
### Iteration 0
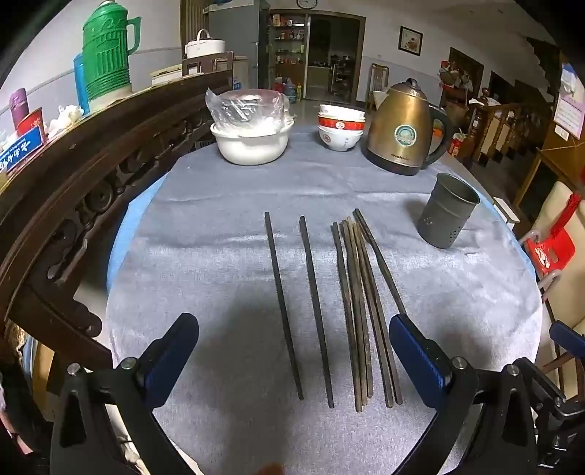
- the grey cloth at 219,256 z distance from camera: 11.2 inches
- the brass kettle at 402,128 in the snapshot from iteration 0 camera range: 15.5 inches
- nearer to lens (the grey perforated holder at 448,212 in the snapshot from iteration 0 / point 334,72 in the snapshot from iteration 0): the grey perforated holder at 448,212 in the snapshot from iteration 0

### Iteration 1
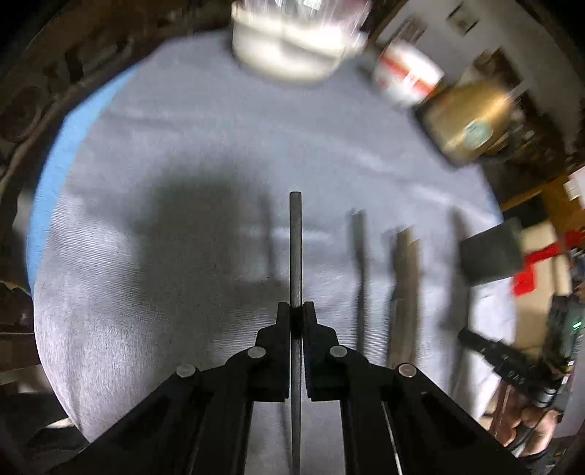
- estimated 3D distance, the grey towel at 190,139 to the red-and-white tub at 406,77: 13.3 inches
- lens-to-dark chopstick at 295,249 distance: 5.2 inches
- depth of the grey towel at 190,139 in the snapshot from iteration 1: 6.7 inches
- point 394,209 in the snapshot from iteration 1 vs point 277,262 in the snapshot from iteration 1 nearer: point 277,262 in the snapshot from iteration 1
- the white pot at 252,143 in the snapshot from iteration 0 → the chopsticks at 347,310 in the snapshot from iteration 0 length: 13.7 inches
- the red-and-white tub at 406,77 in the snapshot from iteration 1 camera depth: 9.7 inches
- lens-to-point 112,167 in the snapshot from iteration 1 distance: 5.3 inches
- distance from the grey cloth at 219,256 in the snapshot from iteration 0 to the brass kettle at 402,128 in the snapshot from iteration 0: 17.6 inches
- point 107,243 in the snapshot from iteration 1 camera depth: 4.8 inches
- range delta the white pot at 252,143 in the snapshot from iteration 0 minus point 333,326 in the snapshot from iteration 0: 6.7 inches
